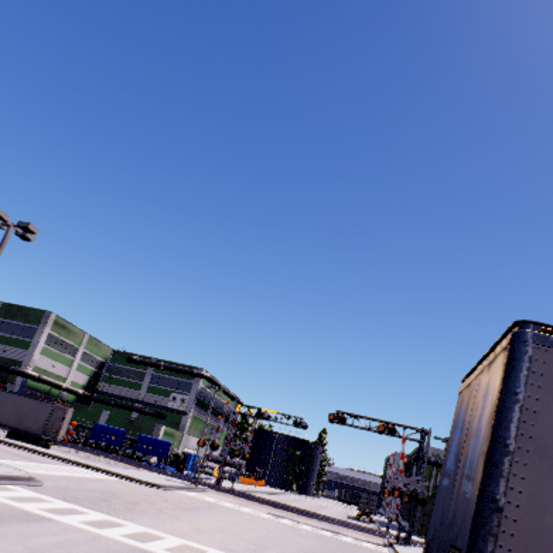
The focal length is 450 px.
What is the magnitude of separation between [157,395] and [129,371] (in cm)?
662

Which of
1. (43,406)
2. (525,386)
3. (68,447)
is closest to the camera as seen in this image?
(525,386)

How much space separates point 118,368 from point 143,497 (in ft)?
173

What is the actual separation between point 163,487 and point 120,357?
46.5 meters

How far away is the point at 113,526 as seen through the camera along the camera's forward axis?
13017 millimetres

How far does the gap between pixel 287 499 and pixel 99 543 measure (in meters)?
55.2

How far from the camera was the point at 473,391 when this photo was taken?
5544 mm

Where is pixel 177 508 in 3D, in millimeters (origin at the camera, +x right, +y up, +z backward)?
(-4890, -11513, -20993)

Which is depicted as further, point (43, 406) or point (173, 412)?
point (173, 412)

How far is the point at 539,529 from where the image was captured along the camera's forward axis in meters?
3.54

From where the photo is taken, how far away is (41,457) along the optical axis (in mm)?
28555

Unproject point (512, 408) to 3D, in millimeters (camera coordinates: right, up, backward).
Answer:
(2147, -1224, -4014)

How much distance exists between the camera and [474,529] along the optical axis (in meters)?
3.68

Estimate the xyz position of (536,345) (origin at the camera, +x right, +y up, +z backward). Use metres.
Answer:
(2.45, -0.69, -4.23)

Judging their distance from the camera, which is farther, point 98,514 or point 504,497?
point 98,514

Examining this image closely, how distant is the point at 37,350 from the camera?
56438mm

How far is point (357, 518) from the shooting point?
56.2 m

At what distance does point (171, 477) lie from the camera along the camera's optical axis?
3840 centimetres

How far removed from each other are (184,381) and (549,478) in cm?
6806

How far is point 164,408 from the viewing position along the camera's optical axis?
6321cm

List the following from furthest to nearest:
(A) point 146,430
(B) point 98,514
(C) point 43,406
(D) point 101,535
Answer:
(A) point 146,430 → (C) point 43,406 → (B) point 98,514 → (D) point 101,535

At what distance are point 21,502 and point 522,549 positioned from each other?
47.5 ft

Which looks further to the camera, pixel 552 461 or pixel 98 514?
pixel 98 514
